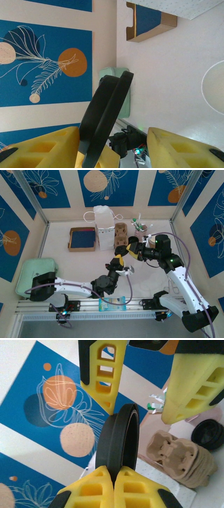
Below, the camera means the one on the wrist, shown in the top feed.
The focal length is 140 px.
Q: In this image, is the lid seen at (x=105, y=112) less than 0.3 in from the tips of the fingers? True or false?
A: false
